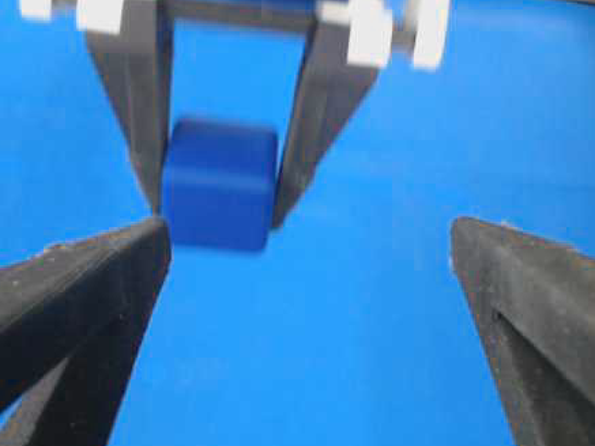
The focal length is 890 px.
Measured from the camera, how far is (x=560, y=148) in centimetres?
62.3

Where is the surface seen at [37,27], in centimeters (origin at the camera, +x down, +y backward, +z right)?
(-14.3, -64.9, -19.0)

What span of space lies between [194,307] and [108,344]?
350 millimetres

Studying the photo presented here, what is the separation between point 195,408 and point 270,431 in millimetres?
38

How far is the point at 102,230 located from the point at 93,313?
1.314 ft

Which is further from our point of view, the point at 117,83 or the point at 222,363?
the point at 222,363

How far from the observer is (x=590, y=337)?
0.096m

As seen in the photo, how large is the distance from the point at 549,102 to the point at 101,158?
0.333m

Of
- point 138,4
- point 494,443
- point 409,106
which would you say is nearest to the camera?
point 138,4

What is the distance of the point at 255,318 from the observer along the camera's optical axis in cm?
48.0

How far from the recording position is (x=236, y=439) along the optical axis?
42.6 cm

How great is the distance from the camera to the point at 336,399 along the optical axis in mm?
450

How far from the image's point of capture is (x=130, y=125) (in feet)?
0.892

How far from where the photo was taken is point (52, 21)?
657 mm

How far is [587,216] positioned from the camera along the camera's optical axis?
1.885 ft

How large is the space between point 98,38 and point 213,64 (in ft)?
1.302

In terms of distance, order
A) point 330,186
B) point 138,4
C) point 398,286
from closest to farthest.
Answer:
point 138,4, point 398,286, point 330,186

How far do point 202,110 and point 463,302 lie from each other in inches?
8.81

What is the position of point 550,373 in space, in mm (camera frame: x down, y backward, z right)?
(21, -125, 36)

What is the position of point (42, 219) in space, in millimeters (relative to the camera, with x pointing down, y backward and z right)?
(-2, -513, -146)

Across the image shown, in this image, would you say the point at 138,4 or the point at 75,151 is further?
the point at 75,151

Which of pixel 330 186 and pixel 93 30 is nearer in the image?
pixel 93 30

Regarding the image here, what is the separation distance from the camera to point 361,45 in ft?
0.856
